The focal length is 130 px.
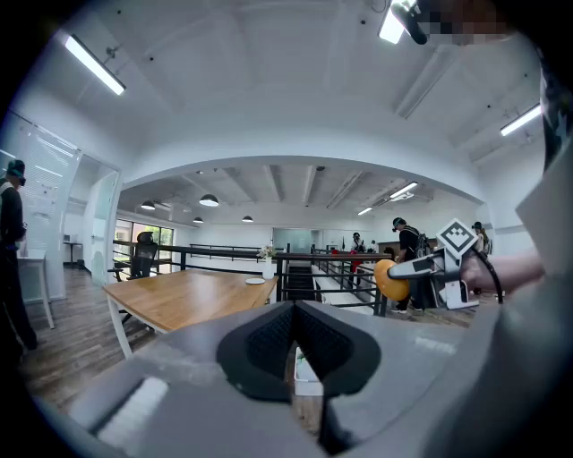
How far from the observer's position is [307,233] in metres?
6.593

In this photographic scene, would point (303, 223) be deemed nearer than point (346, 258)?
No

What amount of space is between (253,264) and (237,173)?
13.156 ft

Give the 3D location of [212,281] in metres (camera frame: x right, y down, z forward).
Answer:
(-0.610, 0.405, 0.969)

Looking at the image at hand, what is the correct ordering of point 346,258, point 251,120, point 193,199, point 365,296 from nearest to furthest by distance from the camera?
point 346,258 → point 251,120 → point 365,296 → point 193,199

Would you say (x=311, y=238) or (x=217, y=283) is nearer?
(x=217, y=283)

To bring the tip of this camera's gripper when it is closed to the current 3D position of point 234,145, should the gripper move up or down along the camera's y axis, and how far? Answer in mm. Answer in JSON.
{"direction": "up", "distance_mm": 1219}

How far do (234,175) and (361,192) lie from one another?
505.5cm

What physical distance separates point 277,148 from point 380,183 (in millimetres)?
4528

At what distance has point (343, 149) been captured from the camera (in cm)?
151.0

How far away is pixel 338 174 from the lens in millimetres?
4229

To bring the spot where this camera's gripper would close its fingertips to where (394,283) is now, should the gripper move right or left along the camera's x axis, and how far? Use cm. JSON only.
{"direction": "right", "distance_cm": 18.9}

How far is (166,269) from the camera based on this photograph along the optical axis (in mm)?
5246

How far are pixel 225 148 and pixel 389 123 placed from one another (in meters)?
2.573

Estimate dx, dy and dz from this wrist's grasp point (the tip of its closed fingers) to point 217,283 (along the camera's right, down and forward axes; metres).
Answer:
(-0.565, 0.353, 0.837)

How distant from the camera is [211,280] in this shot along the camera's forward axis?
3.260 ft

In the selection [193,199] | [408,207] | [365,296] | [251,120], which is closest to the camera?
[251,120]

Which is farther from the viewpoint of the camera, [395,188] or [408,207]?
[408,207]

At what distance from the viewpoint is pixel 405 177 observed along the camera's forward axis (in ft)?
5.209

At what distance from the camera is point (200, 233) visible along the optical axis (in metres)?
6.165

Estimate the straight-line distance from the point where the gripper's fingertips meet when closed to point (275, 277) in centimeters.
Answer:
121.4

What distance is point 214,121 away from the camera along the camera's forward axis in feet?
5.559

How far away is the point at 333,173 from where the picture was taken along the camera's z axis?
422.0cm

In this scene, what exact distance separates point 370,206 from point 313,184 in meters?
2.926

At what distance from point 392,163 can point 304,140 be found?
1.247 meters

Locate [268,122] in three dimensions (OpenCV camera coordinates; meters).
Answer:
(-0.288, -1.536, 1.602)

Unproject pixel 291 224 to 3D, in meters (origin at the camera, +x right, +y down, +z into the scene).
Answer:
(0.136, -0.292, 6.313)
